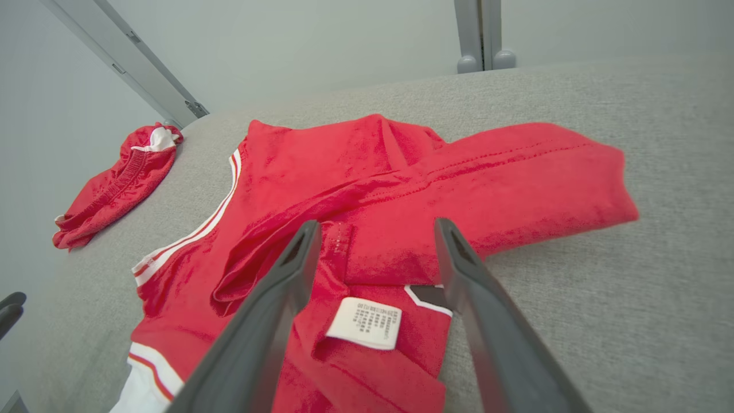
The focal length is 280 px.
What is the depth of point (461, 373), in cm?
14.1
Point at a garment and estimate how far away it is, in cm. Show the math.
Location: (123, 185)
Edges: (66, 248), (173, 126)
Size in the image = √((173 - 66)² + (248 - 126)²) = 162 px
True size ≈ 23.6 cm
Depth = focal length × true size / size in the image = 280 × 23.6 / 162 = 40.8 cm
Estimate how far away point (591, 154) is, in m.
0.126
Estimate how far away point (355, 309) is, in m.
0.141
